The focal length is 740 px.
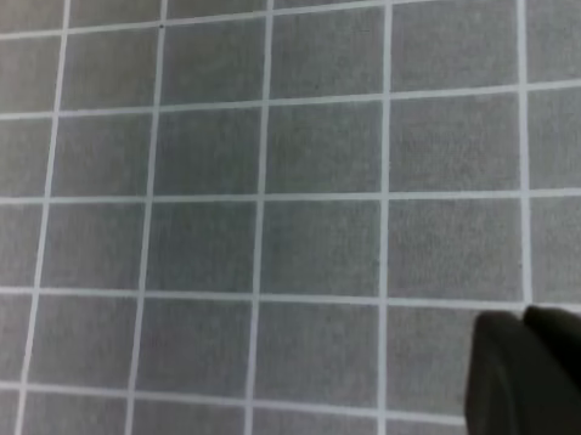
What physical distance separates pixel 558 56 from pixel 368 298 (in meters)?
0.109

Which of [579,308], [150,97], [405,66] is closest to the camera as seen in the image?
[579,308]

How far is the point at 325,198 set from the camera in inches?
11.07

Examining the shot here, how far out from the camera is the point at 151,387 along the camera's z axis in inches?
11.09

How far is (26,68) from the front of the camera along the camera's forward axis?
0.325m

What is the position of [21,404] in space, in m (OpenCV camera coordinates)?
(-0.108, 0.075, 0.293)

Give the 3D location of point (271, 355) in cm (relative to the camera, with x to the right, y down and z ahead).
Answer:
(-0.7, 5.1, 27.4)

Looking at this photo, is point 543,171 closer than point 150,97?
Yes

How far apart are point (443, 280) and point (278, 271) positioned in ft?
0.196

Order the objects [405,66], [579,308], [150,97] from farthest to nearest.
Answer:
[150,97] > [405,66] > [579,308]

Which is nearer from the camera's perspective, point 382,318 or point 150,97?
point 382,318

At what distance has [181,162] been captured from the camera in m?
0.298

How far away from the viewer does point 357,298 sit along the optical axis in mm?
271

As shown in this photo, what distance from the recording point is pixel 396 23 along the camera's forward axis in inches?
11.31

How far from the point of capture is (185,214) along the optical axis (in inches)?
11.56

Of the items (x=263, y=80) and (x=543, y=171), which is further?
(x=263, y=80)

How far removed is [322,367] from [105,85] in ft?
0.494

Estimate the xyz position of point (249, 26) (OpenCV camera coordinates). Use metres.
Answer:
(-0.017, -0.079, 0.302)

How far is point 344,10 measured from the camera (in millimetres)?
294

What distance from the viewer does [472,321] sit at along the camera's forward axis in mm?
260

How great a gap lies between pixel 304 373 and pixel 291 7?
145mm

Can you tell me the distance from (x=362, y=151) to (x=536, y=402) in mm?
201

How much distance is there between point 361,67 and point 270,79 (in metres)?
0.036
